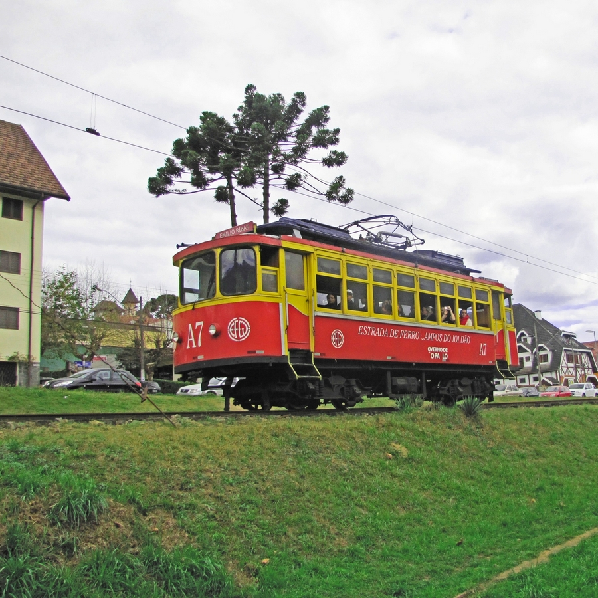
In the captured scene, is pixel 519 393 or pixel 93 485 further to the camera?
pixel 519 393

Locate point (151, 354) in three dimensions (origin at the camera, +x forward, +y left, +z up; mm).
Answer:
(44906, 10314, -3888)

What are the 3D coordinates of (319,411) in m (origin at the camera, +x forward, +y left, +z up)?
(12.03, -0.39, -2.11)

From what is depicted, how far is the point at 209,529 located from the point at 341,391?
7098mm

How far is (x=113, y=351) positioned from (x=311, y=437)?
4438 centimetres

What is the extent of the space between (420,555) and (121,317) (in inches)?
1612

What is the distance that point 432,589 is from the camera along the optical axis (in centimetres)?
575

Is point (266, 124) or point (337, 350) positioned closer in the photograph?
point (337, 350)

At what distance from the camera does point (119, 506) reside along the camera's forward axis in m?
5.54

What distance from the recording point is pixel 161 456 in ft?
22.3

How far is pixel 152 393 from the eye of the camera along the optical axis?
1187 inches

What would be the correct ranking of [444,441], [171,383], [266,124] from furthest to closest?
[171,383] > [266,124] > [444,441]

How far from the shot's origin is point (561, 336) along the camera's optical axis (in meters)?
68.5

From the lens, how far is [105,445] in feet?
22.4

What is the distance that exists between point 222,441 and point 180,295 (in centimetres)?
512

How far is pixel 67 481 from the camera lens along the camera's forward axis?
5.52m

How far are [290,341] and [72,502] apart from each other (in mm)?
6304

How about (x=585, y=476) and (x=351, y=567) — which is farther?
(x=585, y=476)

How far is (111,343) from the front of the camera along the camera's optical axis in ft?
152

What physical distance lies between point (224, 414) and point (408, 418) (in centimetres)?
309

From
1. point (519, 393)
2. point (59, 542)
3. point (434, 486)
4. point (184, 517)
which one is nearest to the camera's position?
point (59, 542)

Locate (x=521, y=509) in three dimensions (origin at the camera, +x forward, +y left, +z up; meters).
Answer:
(8.47, -2.94, -2.79)

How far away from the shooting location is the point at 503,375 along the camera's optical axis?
17.1 m
